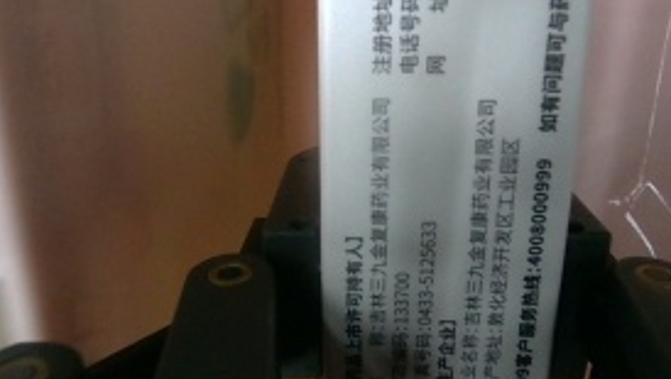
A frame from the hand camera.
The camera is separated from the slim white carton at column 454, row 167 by 7 cm.
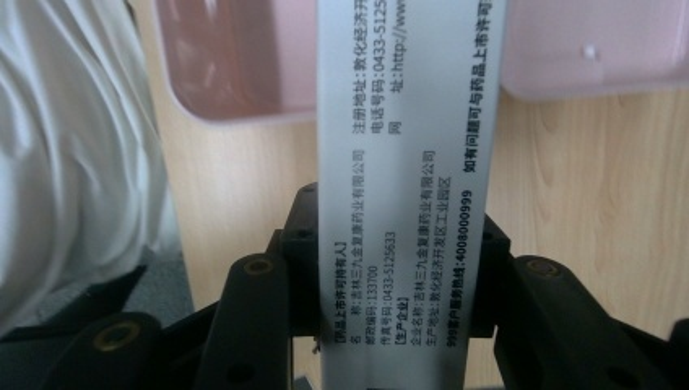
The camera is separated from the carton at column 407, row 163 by 7 cm.
